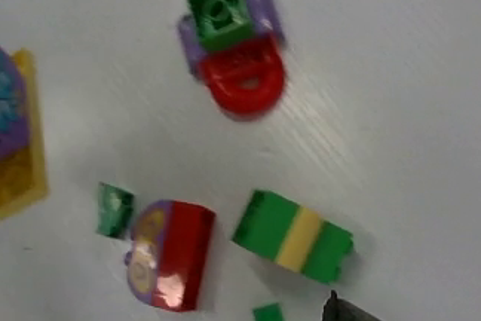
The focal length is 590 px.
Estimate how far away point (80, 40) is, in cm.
40.6
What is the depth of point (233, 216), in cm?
36.3
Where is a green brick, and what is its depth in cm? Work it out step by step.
Location: (217, 6)
Edge pixels: (195, 23), (246, 6)
Size in the image = sqrt((246 - 195)**2 + (23 - 6)**2) = 54 px
True size ~ 3.1 cm
Distance from the camera = focal length * true size / size in the image = 590 * 3.1 / 54 = 33.9 cm
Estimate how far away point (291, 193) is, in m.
0.35
